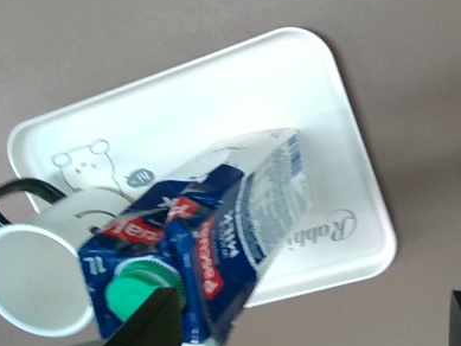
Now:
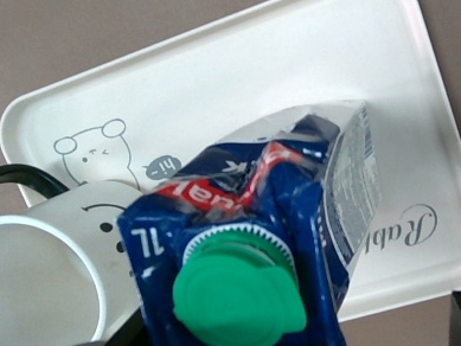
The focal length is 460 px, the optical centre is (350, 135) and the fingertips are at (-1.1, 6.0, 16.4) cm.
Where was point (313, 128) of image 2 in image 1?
[218, 178]
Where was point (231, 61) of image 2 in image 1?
[189, 96]
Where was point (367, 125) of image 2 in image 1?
[295, 149]
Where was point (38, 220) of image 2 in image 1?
[41, 228]
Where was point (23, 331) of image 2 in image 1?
[36, 304]
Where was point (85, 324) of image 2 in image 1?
[84, 299]
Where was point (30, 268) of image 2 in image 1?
[38, 259]
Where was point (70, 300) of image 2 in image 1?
[71, 280]
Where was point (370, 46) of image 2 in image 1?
[298, 87]
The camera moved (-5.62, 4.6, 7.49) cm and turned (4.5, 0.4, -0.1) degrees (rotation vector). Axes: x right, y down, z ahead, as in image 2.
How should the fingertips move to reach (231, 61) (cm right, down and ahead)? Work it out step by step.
Same point in image 1: (189, 96)
Lens distortion: small
With the camera's turn undone = (189, 96) rotated by (-4.5, -0.4, 0.1) degrees = (186, 132)
Disparity in y = 132 − 61 = 71 px
Pixels from centre = 132 − 135 = -3 px
Depth = (focal length × move down − pixels from centre × move ahead) / disparity = (460 × 4.6 − (-3) × 7.49) / 71 = (2116 − (-22.47)) / 71 = 2138.47 / 71 = 30.1 cm
Right of the camera = (x − centre x) × depth / focal length = (231 − 350) × 30.1 / 460 = -7.8 cm
Down from the camera = (y − centre y) × depth / focal length = (61 − 135) × 30.1 / 460 = -4.8 cm
From the fingertips = (right, down, depth) − fingertips = (-7.8, -4.8, 30.1) − (-1.1, 6.0, 16.4) = (-6.7, -10.8, 13.7) cm
Between the fingers? no
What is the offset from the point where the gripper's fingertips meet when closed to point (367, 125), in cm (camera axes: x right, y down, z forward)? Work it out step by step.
Same point in image 1: (295, 149)
Lens distortion: small
With the camera's turn undone = (295, 149) rotated by (-4.5, -0.4, 0.1) degrees = (291, 185)
Disparity in x = 291 − 367 = -76 px
Pixels from centre = 291 − 350 = -59 px
Depth = (focal length × move right − pixels from centre × move ahead) / disparity = (460 × (-5.62) − (-59) × 7.49) / (-76) = (-2585.2 − (-441.91)) / (-76) = -2143.29 / (-76) = 28.2 cm
Right of the camera = (x − centre x) × depth / focal length = (367 − 350) × 28.2 / 460 = 1.0 cm
Down from the camera = (y − centre y) × depth / focal length = (125 − 135) × 28.2 / 460 = -0.6 cm
From the fingertips = (right, down, depth) − fingertips = (1.0, -0.6, 28.2) − (-1.1, 6.0, 16.4) = (2.1, -6.6, 11.8) cm
Between the fingers? no
